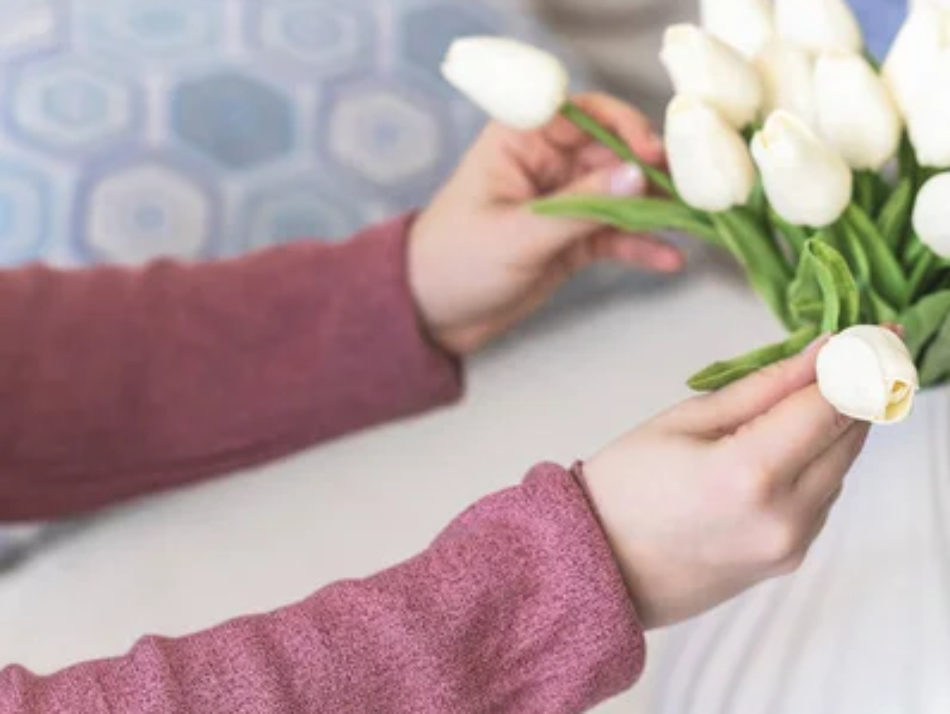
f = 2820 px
### I want to know how far the tulip bud at 507,79 is from the camera. [inches]
42

### Is it the case that pixel 79,390 lies farther from the camera than the white tulip bouquet? (Y/N)
Y.

### camera to pixel 936,53 distance pls
[inches]
41

### I want the one farther from the camera, pixel 514,144 or pixel 521,540.
pixel 514,144

